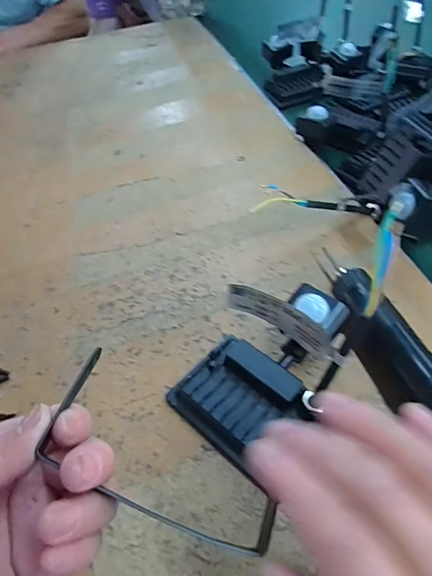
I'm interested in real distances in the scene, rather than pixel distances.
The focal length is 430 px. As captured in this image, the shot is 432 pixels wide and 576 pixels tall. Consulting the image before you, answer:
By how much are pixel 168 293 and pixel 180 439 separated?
135 mm

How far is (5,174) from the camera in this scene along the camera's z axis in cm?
53.1

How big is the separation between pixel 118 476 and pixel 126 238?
23.4 centimetres

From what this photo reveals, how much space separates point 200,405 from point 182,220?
0.216 m

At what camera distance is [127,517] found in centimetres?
26.6

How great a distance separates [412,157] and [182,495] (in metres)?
0.351

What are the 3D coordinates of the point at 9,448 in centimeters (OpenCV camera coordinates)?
(-7.8, 6.1, 16.1)

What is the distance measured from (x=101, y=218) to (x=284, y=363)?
0.264 metres

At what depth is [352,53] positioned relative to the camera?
634 millimetres

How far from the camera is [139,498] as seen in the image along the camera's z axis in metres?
0.274

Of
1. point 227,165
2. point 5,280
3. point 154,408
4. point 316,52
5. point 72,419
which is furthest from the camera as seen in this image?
point 316,52

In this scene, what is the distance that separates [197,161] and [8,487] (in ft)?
1.386

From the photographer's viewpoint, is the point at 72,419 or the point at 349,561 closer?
the point at 349,561

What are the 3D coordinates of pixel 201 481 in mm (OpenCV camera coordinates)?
(-9, 127, 279)

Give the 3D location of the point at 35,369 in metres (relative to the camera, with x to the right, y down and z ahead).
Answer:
(-0.145, 0.065, 0.343)

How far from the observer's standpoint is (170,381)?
13.02 inches

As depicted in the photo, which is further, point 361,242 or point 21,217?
point 21,217

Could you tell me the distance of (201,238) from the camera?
43.3cm

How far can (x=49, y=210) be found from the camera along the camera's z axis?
1.556 feet

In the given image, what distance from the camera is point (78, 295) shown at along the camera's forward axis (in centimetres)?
39.2

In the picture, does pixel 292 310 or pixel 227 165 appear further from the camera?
pixel 227 165

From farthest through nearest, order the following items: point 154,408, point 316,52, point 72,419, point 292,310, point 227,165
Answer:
point 316,52 > point 227,165 > point 154,408 > point 292,310 > point 72,419

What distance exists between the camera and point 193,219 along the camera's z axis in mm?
448
